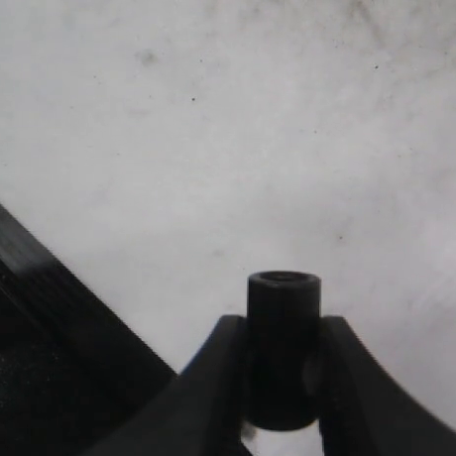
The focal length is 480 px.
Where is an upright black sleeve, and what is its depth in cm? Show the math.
Pixel: (285, 294)
Edge pixels: (281, 430), (284, 271)
Span in the image = √((284 - 281)² + (430 - 271)²) = 159 px
Actual span ≈ 3.6 cm
Depth = focal length · actual span / span in the image = 480 · 3.6 / 159 = 10.9 cm
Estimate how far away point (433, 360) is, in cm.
30.3
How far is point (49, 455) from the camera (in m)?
0.30
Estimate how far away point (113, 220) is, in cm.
29.0
